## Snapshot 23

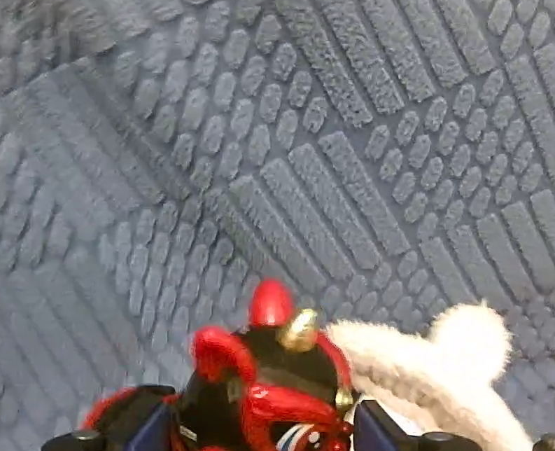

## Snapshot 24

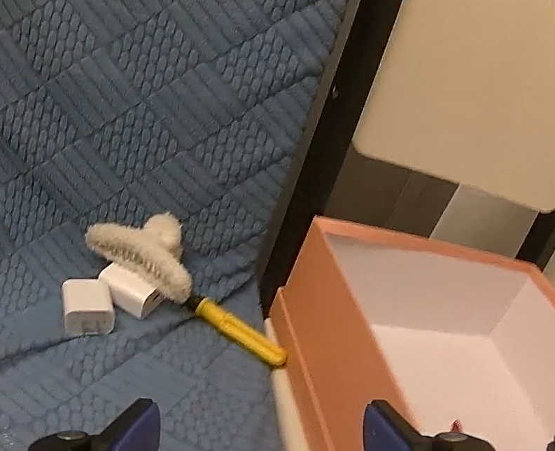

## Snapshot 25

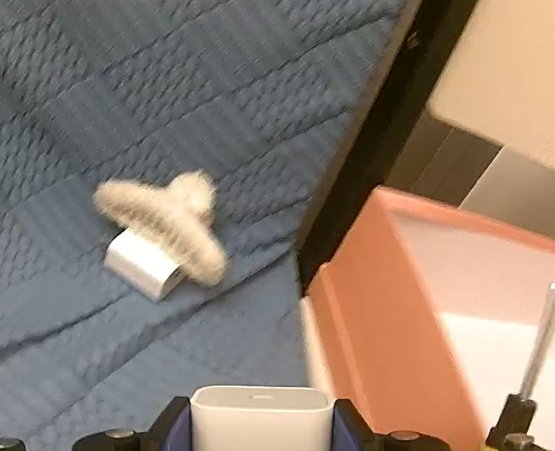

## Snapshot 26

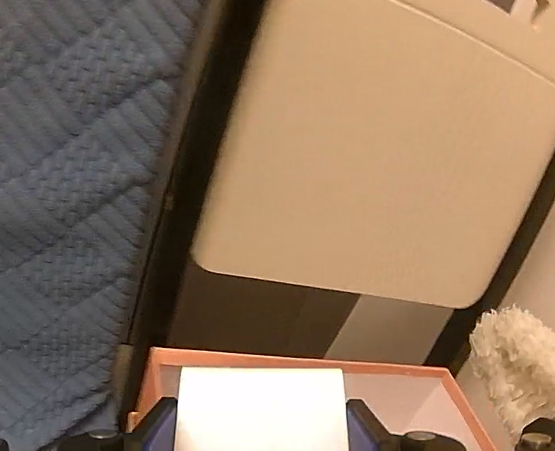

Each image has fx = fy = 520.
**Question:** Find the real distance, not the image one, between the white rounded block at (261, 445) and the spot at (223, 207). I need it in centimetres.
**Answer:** 25.6 centimeters

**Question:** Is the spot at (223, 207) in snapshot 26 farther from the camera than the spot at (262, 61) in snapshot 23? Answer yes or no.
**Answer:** yes

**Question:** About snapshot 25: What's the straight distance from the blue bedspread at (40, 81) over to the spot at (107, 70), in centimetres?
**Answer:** 4.9 centimeters

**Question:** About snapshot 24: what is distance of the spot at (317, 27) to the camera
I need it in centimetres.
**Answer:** 43.9 centimeters

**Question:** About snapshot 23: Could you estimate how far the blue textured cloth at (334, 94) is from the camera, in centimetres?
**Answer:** 17.3 centimeters

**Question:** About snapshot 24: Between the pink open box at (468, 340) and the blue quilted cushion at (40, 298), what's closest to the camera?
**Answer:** the blue quilted cushion

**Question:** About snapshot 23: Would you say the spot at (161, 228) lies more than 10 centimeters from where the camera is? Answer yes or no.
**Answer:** yes

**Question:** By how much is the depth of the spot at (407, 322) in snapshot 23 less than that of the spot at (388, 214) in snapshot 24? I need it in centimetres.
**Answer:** 89.5 centimeters

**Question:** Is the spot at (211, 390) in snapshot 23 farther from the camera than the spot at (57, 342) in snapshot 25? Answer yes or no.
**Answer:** no

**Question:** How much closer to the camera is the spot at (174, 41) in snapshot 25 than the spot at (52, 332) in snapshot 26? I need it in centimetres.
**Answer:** 5.8 centimeters

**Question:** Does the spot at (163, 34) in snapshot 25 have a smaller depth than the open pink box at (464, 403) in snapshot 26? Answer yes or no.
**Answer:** yes

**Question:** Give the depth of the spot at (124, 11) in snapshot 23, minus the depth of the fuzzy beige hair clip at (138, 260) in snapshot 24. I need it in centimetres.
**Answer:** -32.4 centimeters

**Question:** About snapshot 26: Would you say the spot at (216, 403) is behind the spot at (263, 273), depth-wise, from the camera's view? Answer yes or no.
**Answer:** no

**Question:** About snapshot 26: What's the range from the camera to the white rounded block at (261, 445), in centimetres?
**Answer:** 13.0 centimeters

